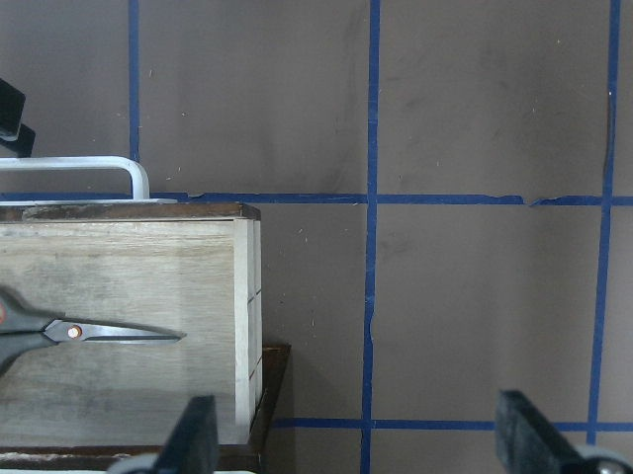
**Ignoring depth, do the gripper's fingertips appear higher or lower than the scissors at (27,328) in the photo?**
Lower

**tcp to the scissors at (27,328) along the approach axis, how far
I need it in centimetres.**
~17.2 centimetres

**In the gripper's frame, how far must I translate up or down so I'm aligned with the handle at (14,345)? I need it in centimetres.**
Down by 3.7 centimetres

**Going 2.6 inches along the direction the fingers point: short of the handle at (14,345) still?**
Yes

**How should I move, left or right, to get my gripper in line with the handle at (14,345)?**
Left

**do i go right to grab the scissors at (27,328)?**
No

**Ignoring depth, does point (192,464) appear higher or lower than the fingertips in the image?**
Lower

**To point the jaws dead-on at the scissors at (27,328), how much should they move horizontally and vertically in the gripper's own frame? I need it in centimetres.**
Left by 22.8 centimetres, then down by 2.7 centimetres

